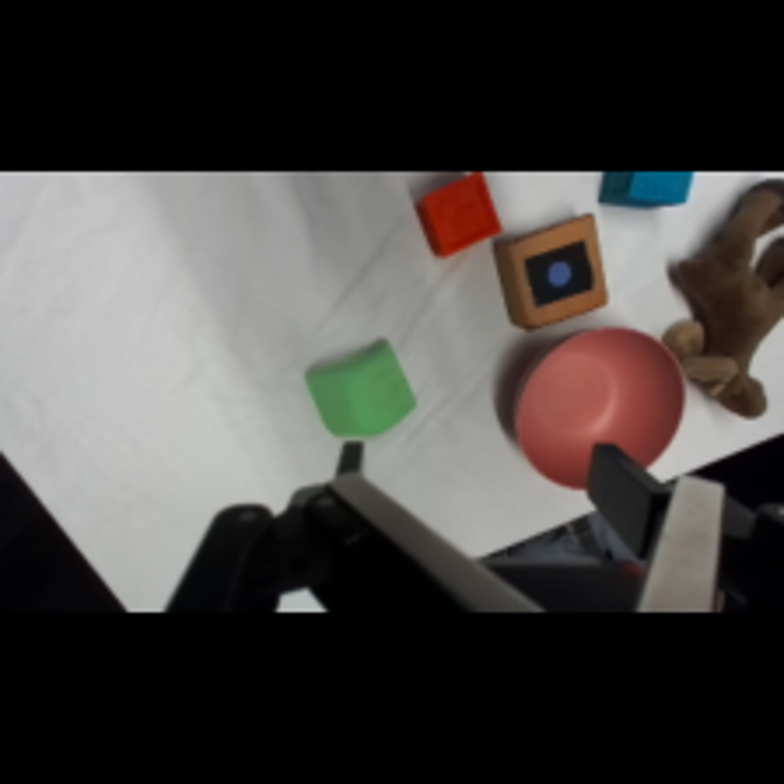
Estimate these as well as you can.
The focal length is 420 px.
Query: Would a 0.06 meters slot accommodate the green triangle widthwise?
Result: no
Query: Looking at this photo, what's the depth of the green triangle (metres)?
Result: 0.422 meters
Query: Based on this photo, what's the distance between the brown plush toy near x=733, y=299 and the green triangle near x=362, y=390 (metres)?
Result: 0.380 meters
